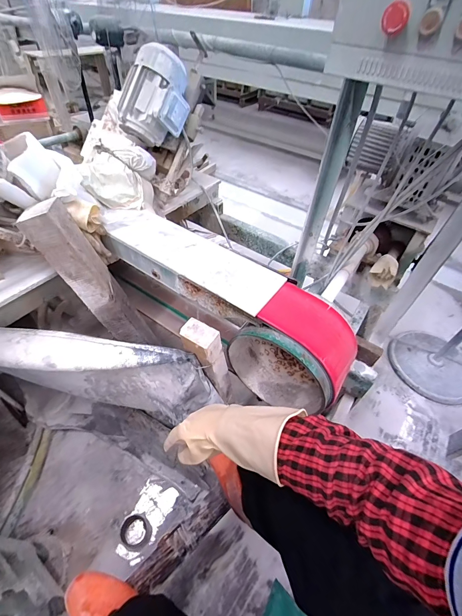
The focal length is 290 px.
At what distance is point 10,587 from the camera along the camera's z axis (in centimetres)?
59.8

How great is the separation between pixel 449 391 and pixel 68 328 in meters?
1.714

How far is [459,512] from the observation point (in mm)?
225

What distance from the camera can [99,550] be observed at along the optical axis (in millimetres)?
873

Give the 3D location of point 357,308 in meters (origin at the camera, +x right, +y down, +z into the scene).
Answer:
(0.532, 0.001, 1.212)

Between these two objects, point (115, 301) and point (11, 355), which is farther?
point (115, 301)

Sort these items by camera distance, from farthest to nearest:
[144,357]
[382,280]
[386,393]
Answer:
1. [386,393]
2. [382,280]
3. [144,357]

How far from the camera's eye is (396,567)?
237 mm

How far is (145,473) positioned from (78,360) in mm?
616

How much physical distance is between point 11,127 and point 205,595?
2.184 m

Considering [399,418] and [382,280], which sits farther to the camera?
[399,418]

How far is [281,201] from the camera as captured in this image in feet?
7.847

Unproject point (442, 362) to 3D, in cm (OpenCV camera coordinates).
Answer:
(101.3, 26.3, 138.4)

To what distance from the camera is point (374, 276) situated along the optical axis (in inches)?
40.12

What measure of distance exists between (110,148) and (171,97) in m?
0.215

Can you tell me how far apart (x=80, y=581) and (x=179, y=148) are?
1.138 m

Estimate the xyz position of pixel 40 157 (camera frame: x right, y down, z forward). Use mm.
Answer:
(-440, -346, 666)

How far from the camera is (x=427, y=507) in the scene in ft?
0.770

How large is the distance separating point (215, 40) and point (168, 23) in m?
0.362

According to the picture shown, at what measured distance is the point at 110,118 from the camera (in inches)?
40.50

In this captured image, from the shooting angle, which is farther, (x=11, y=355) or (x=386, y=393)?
(x=386, y=393)

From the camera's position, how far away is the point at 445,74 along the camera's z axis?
44.9 cm

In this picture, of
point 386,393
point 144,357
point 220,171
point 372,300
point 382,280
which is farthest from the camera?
point 220,171
